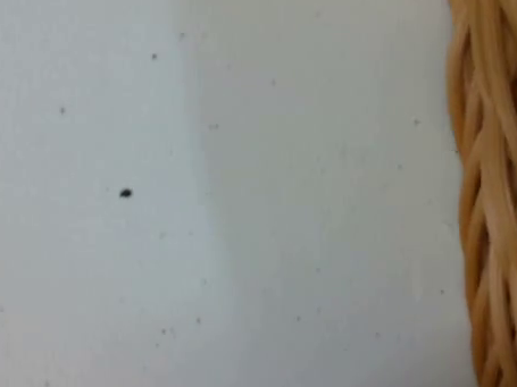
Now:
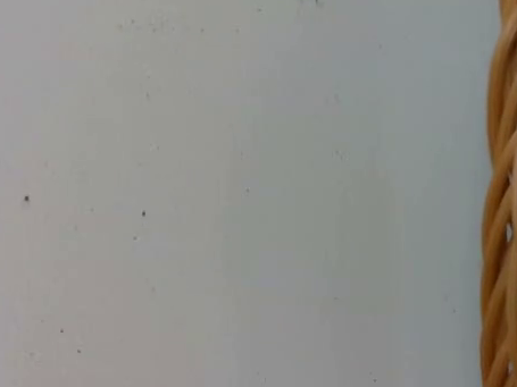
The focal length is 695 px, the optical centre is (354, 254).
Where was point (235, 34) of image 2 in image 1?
out of view
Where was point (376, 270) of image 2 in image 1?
out of view
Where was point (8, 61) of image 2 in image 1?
out of view
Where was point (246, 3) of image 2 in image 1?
out of view
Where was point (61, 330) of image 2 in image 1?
out of view
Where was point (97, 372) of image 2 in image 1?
out of view
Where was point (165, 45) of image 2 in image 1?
out of view
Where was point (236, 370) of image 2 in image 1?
out of view
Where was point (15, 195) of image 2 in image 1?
out of view
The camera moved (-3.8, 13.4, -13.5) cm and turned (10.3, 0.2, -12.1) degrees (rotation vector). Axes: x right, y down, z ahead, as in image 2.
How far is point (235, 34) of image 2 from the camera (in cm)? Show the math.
Match in image 1: out of view, so can't triangulate
Depth by eye ~ 22.3 cm
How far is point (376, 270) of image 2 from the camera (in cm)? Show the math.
Match in image 1: out of view, so can't triangulate
Depth by eye ~ 25.7 cm
